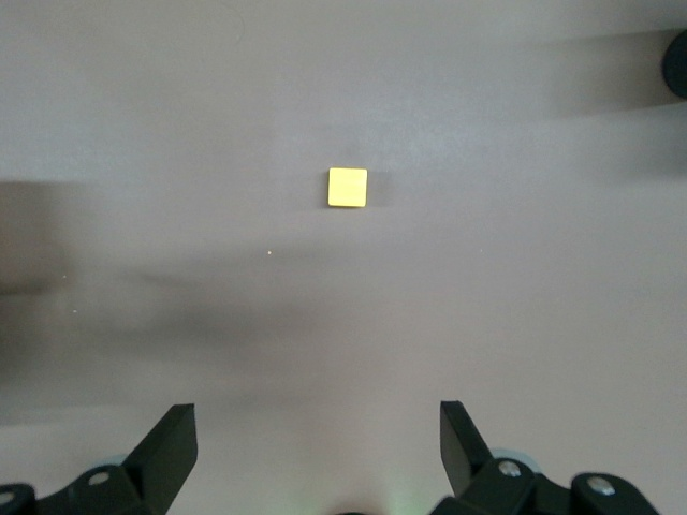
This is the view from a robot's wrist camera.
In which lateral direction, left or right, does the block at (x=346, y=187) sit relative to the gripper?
right
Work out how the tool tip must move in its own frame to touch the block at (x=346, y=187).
right by 0.6 in, up by 4.3 in, forward by 15.9 in
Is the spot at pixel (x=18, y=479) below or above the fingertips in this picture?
below
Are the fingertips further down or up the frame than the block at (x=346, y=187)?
down
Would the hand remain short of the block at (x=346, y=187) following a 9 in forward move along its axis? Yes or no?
yes
